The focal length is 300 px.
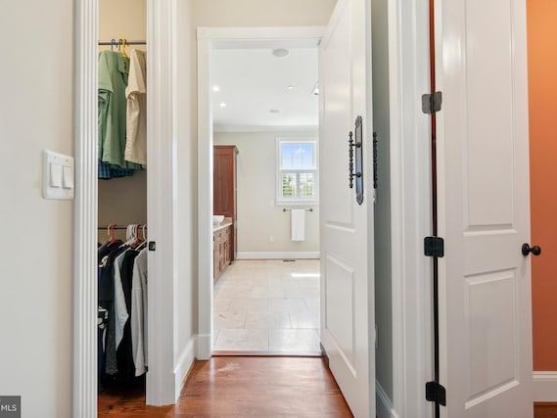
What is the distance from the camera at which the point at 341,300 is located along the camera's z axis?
173cm

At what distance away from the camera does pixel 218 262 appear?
14.3 ft

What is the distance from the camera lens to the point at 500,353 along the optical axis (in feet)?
4.63

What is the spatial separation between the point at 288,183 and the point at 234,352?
4.77 meters

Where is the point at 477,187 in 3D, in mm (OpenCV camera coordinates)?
(863, -94, 1352)

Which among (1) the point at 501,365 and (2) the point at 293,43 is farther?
(2) the point at 293,43

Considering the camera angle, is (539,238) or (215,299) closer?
(539,238)

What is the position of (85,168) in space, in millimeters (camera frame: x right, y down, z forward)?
(-520, -108, 790)

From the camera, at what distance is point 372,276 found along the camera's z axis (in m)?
1.36

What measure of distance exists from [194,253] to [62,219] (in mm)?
1459

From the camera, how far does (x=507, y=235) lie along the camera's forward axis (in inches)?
56.8

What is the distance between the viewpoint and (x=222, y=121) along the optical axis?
6.10 metres

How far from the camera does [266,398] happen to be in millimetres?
1678

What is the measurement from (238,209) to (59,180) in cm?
585

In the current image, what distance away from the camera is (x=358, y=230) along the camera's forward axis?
1.45 metres

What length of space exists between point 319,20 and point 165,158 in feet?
5.16

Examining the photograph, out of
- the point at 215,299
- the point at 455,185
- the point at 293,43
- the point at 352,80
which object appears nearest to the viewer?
the point at 455,185

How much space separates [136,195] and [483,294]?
6.64ft

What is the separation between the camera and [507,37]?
144cm

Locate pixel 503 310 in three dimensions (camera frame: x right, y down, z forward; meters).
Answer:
(1.03, 0.47, 1.43)

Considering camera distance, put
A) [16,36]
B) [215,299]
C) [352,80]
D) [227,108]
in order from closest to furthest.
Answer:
[16,36] < [352,80] < [215,299] < [227,108]

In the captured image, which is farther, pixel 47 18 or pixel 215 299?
pixel 215 299

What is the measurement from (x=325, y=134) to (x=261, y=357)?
1.63 m
